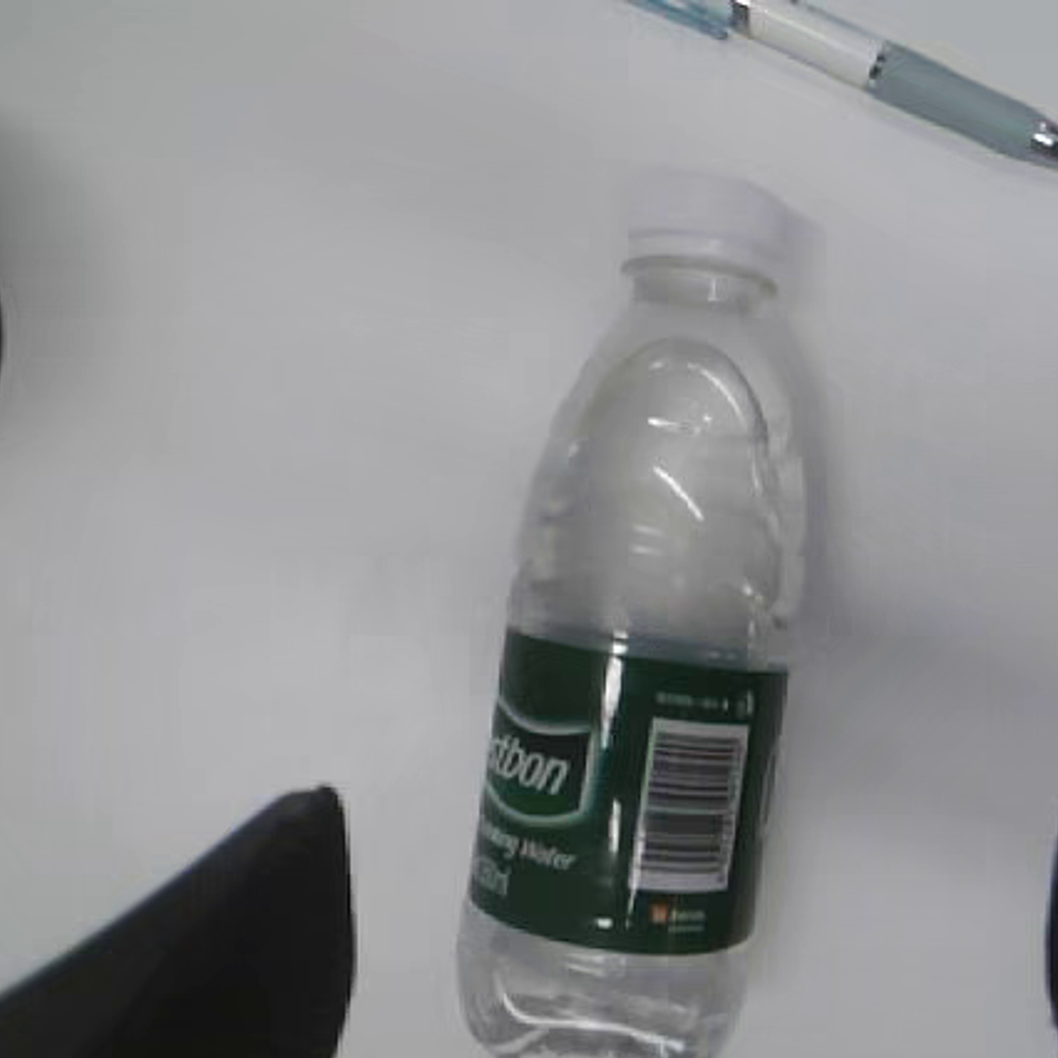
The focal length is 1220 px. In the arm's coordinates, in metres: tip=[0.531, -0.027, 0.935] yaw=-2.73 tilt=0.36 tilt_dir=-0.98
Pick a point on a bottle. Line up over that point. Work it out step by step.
Bottle: at (627, 793)
Spot straight below the gripper: (720, 715)
Gap right in the image ≈ -0.017 m
Gap up in the image ≈ -0.013 m
Image right, in the arm's axes = (cos(yaw), sin(yaw)) = (cos(-2.73), sin(-2.73)) = (-0.916, -0.400)
Image up, in the arm's axes = (-sin(yaw), cos(yaw)) = (0.400, -0.916)
Move = gap right × image right + gap up × image up = -0.017 × (-0.916, -0.400) + (-0.013) × (0.400, -0.916) = (0.010, 0.019) m
Target = tip + move = (0.531, -0.027) + (0.010, 0.019) = (0.541, -0.008) m
Distance to move = √(0.010² + 0.019²) = 0.021 m
Lined up before moving (within 0.02 m)? 0.021 ≥ 0.02, so no
